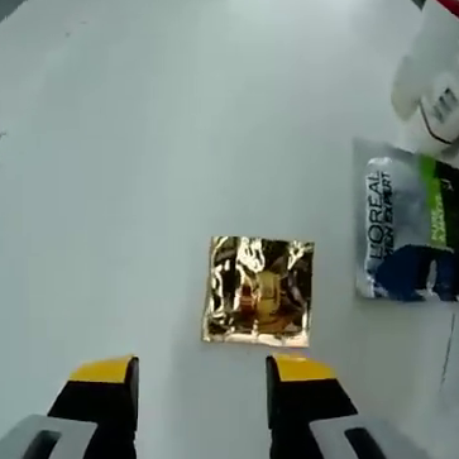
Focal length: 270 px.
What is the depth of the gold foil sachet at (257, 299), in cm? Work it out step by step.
Actual span: about 6.2 cm
Edges: (255, 342), (262, 238)
Span in pixels = sqrt((262 - 255)^2 + (342 - 238)^2) = 104 px
Distance from the camera = focal length * actual span / span in pixels = 270 * 6.2 / 104 = 16.1 cm
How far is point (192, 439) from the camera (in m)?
0.136
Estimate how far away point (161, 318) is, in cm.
15.8
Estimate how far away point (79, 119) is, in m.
0.213
